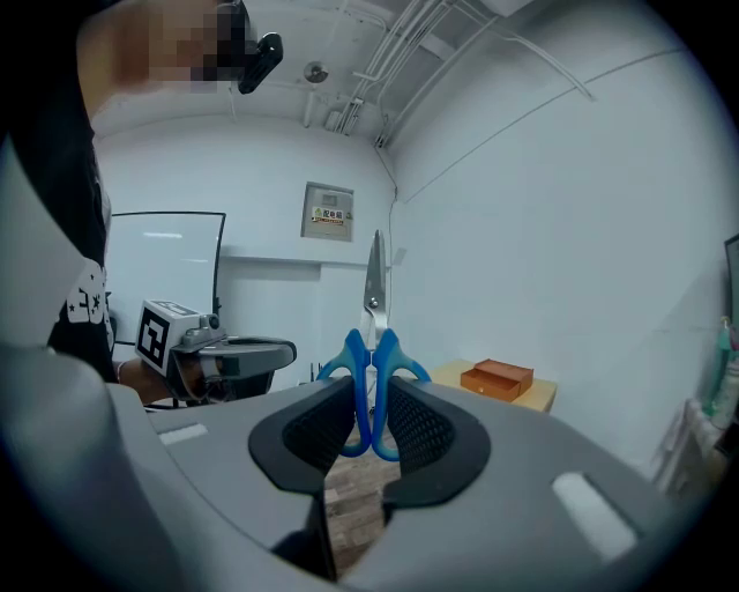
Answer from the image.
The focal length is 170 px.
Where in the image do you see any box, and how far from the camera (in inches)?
499,378, 23.7in
